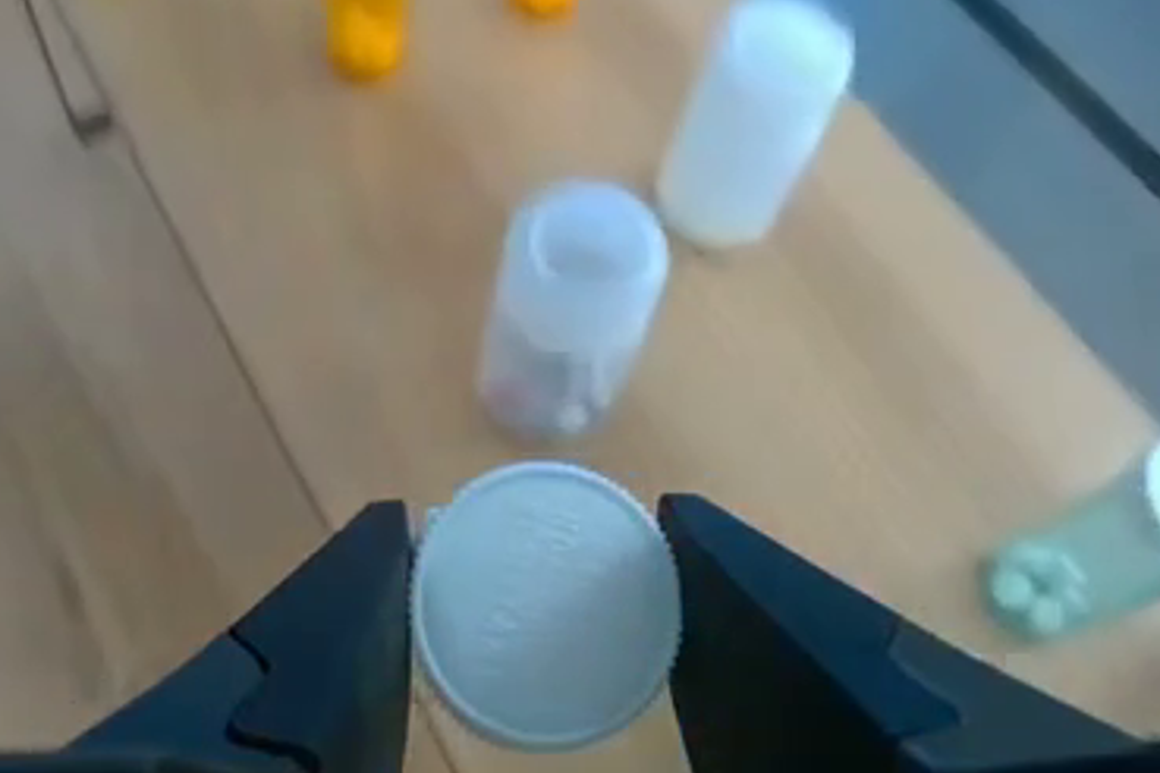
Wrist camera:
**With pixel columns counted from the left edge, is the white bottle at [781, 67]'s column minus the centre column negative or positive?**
positive

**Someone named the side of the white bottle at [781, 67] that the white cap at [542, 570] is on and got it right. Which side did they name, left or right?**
left

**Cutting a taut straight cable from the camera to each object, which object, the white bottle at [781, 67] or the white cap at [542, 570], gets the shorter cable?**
the white cap

